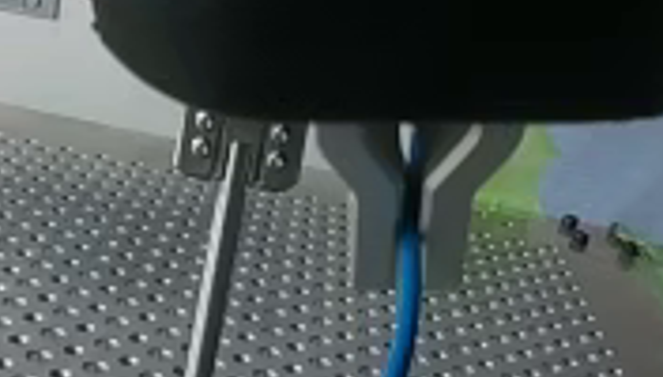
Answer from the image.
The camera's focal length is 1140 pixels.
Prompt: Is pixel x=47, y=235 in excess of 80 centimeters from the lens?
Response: No

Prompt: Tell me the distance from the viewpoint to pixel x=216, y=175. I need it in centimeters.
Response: About 29.2 centimeters.

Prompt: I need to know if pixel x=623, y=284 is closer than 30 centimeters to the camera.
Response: No

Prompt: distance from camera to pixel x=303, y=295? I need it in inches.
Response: It's roughly 20.0 inches from the lens.

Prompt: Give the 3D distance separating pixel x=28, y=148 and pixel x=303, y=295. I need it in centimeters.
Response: Looks like 20.6 centimeters.

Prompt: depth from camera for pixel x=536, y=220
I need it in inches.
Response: 27.6 inches or so.

